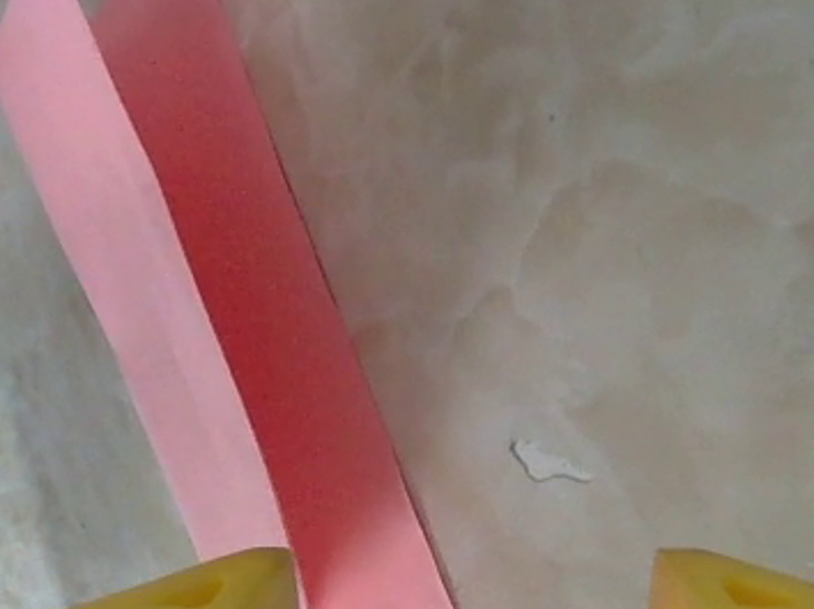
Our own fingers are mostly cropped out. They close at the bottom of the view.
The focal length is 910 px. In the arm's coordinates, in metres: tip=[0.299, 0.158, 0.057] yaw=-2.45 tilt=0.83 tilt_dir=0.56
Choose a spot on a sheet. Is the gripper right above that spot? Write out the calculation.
Sheet: pixel (228, 357)
Spot straight below the gripper: (727, 427)
Gap right in the picture ≈ -0.137 m
Gap up in the picture ≈ -0.037 m (measured in the arm's xy plane; from this camera angle, the point appears above the landing spot)
Picture right, in the arm's axes = (cos(yaw), sin(yaw)) = (cos(-2.45), sin(-2.45)) = (-0.770, -0.638)
Picture up, in the arm's axes = (-sin(yaw), cos(yaw)) = (0.638, -0.770)
Move = gap right × picture right + gap up × picture up = -0.137 × (-0.770, -0.638) + (-0.037) × (0.638, -0.770) = (0.082, 0.116) m
Target = tip + move = (0.299, 0.158) + (0.082, 0.116) = (0.381, 0.274) m
Distance to move = √(0.082² + 0.116²) = 0.142 m
Lined up (within 0.02 m)? 0.142 ≥ 0.02, so no
